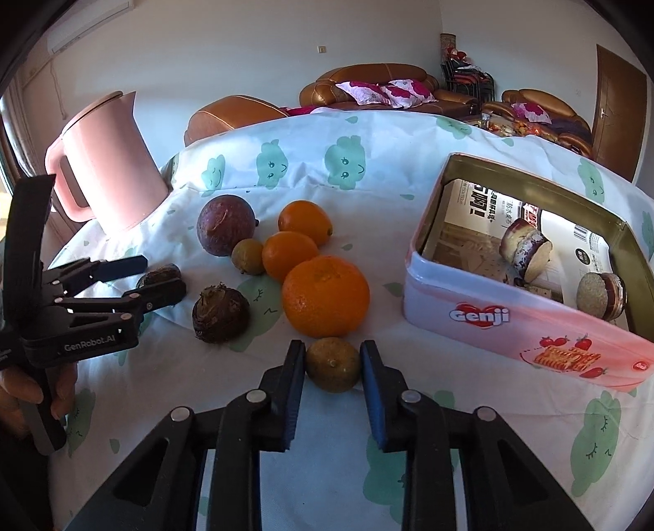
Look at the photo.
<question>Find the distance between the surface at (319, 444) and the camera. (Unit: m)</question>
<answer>0.096</answer>
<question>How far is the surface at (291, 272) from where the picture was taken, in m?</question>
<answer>0.135</answer>
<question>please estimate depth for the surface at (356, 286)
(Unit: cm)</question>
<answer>12.5</answer>
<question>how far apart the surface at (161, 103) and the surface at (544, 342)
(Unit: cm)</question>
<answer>246.7</answer>
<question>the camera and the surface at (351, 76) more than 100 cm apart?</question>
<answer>yes</answer>
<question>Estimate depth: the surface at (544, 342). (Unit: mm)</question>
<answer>87</answer>
